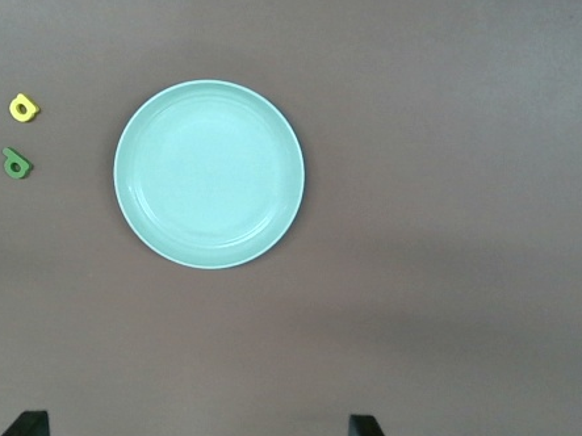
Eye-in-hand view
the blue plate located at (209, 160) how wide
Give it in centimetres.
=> 19.9 centimetres wide.
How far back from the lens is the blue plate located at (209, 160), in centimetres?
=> It's about 54.7 centimetres away.
